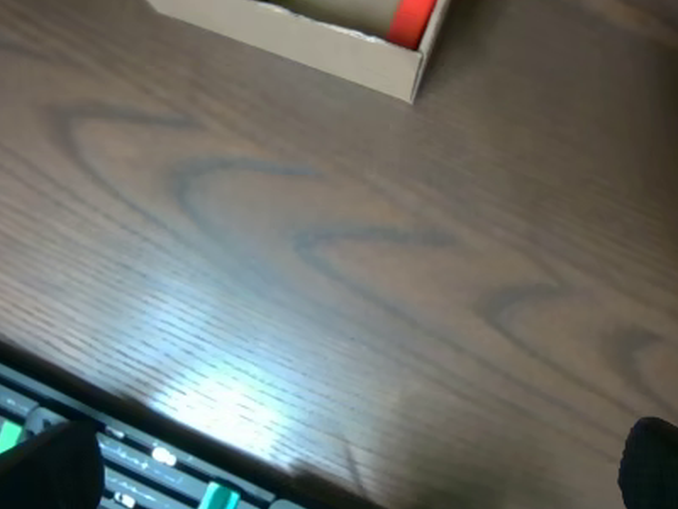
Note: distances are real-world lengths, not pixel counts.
The distance separating pixel (x=570, y=474) and pixel (x=16, y=178) is roughly 44.4 cm.
From the lens, pixel (x=548, y=92) is about 37.3 cm away.
Pixel (x=109, y=107) lies at a distance from pixel (x=287, y=238) of about 15.6 cm.
